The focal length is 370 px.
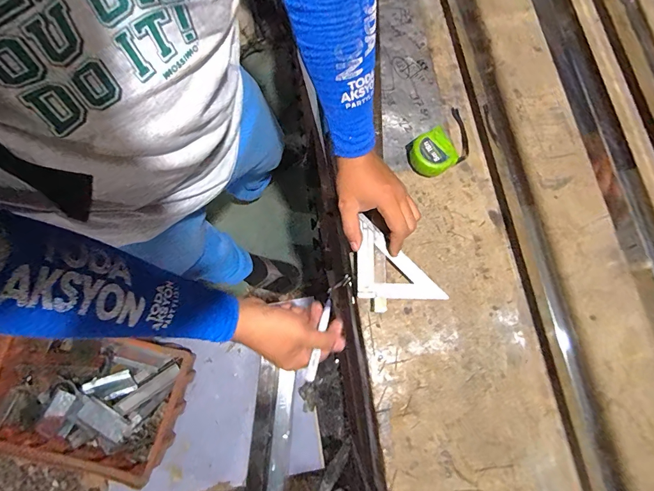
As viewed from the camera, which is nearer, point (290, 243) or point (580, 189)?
point (580, 189)

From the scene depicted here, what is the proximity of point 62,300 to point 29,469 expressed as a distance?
124.0 centimetres

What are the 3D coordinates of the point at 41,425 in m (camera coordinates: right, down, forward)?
(-0.843, 0.531, 1.093)

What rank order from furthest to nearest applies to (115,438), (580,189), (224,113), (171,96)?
(115,438) → (580,189) → (224,113) → (171,96)

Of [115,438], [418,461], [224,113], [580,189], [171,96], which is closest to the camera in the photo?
[171,96]

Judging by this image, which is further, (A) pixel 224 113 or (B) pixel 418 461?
(B) pixel 418 461

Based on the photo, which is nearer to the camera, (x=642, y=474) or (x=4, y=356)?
(x=642, y=474)

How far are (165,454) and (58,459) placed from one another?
0.276 metres

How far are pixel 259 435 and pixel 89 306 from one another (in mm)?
1016

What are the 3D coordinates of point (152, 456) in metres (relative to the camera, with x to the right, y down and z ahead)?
(-0.487, 0.589, 1.034)

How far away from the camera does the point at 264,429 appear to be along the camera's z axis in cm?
117.3

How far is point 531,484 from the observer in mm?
481

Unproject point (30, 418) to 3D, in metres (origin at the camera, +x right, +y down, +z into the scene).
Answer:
(-0.890, 0.519, 1.111)

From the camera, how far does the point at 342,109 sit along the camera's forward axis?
449 mm

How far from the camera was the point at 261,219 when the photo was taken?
1476 mm

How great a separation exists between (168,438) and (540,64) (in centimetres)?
130.7

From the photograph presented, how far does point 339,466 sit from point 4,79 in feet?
4.163

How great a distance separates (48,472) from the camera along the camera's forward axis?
3.672ft

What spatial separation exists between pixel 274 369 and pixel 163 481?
1.433 ft

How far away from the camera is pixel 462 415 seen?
0.497 meters

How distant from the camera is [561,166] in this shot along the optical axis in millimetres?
598

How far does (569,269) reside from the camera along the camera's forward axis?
560mm

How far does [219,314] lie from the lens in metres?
0.415
